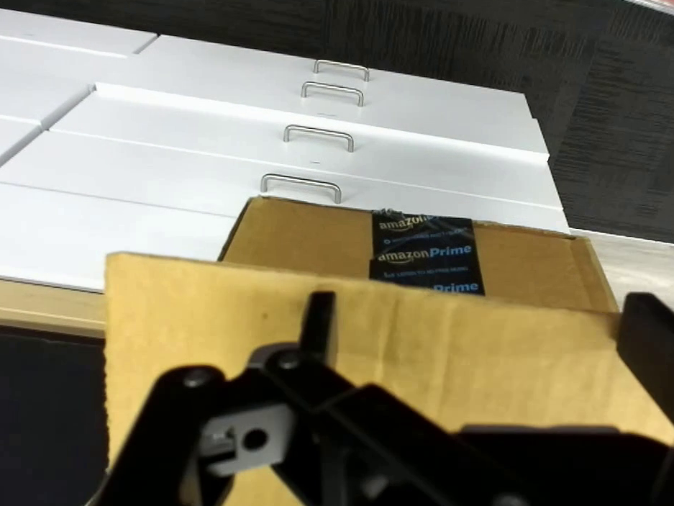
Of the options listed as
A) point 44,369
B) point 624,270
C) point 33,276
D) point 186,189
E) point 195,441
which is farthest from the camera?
point 624,270

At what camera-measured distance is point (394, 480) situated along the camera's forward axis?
7.9 centimetres

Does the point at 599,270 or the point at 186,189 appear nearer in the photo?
the point at 599,270

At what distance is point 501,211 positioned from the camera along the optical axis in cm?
76.0

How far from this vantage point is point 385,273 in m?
0.318

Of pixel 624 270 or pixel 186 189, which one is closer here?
pixel 186 189

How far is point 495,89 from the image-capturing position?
1112mm

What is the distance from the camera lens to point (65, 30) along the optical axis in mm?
1114

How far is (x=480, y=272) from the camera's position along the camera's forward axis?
322 millimetres

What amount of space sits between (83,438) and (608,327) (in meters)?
0.421

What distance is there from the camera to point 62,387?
0.476 metres

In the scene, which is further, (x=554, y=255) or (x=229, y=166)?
(x=229, y=166)

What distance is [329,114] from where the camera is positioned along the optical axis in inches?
36.36

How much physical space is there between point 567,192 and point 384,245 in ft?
3.944

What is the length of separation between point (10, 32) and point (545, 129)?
3.802 ft

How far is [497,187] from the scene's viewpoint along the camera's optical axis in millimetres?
811

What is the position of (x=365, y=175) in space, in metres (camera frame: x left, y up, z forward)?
(-0.044, 0.118, 0.801)

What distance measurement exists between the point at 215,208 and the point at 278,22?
67.9 cm

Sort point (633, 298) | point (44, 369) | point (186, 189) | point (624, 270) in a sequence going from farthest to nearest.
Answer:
point (624, 270), point (186, 189), point (44, 369), point (633, 298)

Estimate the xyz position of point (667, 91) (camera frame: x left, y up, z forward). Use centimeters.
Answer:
(-76.4, 37.5, 116.5)

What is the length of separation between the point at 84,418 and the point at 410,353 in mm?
382

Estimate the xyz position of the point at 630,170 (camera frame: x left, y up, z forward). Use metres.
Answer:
(-0.756, 0.214, 1.305)

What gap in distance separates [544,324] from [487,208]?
62.7cm
